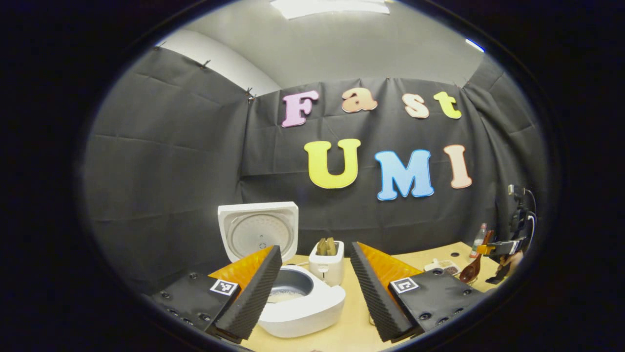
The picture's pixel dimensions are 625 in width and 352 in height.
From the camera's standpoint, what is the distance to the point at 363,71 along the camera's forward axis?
204.8cm

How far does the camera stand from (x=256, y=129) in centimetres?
114.1

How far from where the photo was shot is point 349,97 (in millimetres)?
919

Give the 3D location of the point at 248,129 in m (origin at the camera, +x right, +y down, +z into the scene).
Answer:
(-0.556, -0.460, 1.168)

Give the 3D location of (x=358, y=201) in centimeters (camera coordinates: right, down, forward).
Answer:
(25.1, 14.9, 85.0)

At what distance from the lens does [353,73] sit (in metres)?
2.157

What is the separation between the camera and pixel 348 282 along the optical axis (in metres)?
0.518

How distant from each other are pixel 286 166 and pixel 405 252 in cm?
98.0

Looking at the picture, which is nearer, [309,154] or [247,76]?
[309,154]

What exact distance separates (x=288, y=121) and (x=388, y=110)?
0.706m

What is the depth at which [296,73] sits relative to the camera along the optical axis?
2.351 meters

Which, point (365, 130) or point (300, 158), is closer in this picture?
point (365, 130)

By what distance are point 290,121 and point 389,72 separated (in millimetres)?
2373

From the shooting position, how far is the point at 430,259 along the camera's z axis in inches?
20.75

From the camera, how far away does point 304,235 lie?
923 millimetres

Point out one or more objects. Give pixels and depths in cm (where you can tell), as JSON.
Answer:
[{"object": "white boxy toaster", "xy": [326, 263], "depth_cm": 50.0}, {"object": "dark inner pot", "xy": [288, 287], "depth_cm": 43.9}, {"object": "white rounded rice cooker", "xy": [302, 306]}]

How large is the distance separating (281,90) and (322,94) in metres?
0.401

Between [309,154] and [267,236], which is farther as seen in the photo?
[309,154]
